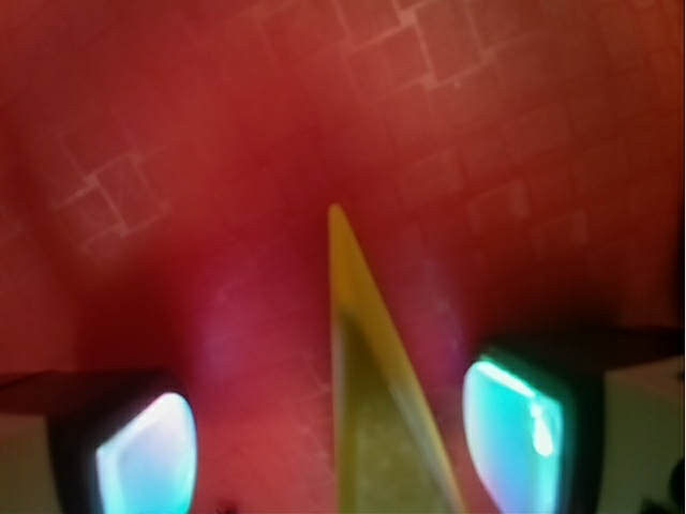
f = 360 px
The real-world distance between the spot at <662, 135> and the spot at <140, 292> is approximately 4.5 in.
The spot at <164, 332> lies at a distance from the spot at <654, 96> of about 4.5 in.
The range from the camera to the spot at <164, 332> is 3.1 in.
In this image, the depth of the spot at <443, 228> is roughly 2.8 in.
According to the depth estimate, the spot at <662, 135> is 2.6 in from the camera.
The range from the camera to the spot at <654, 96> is 2.5 in.
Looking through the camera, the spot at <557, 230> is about 2.8 in away.
